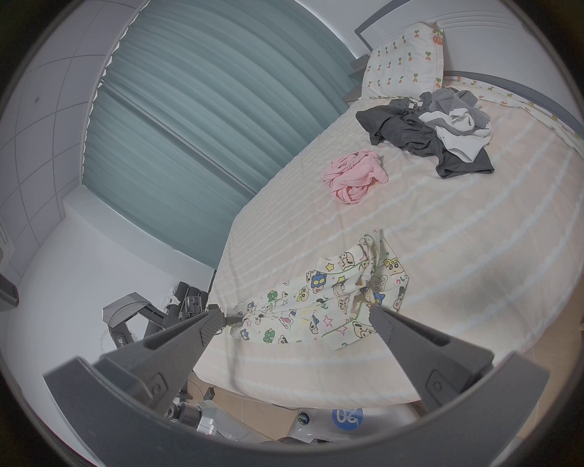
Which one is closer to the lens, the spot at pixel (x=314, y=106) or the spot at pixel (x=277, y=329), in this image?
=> spot at pixel (x=277, y=329)
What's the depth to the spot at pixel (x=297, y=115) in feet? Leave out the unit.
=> 4
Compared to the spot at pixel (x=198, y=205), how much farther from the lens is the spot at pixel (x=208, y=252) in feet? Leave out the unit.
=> 2
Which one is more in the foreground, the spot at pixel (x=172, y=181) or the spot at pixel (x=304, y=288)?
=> spot at pixel (x=304, y=288)
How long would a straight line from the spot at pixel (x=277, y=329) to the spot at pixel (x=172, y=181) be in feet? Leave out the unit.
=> 6
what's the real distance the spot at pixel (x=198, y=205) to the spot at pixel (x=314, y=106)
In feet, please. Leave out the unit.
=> 6
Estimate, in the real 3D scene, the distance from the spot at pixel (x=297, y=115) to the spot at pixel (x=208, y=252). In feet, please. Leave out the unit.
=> 7
